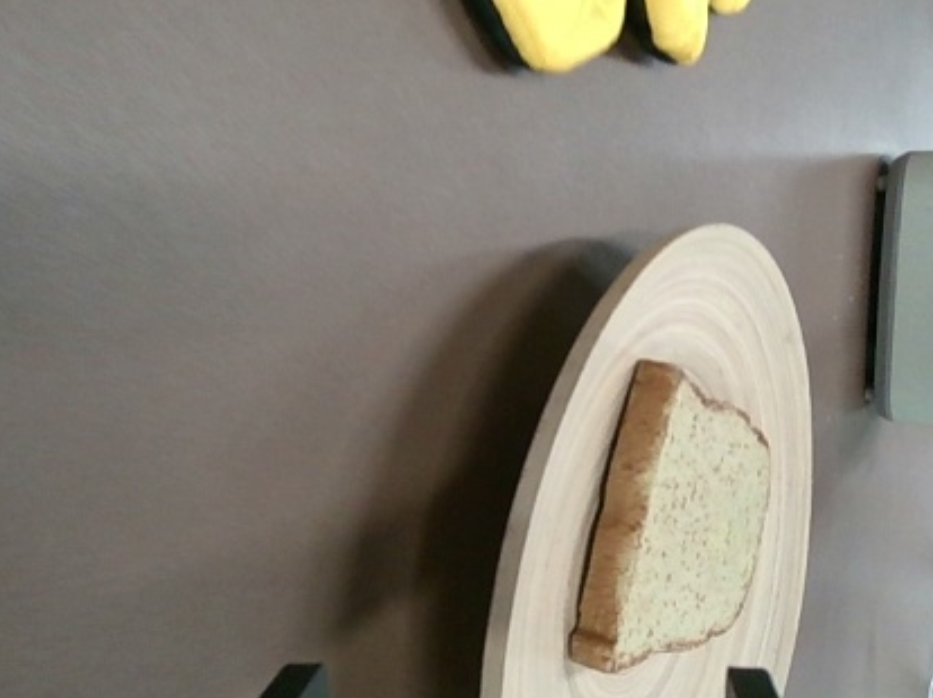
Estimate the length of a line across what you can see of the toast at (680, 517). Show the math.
Physical size ≈ 10.7 cm
Edges: (645, 659), (711, 399)
Apparent size = √((711 - 645)² + (659 - 399)²) = 268 px
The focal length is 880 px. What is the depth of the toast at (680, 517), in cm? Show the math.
Distance = focal length × physical size / apparent size = 880 × 10.7 / 268 = 35.1 cm
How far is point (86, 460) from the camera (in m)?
0.175
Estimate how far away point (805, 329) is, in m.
0.624
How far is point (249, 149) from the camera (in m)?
0.203
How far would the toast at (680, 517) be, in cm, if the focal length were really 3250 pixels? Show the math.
Distance = focal length × physical size / apparent size = 3250 × 10.7 / 268 = 129.8 cm
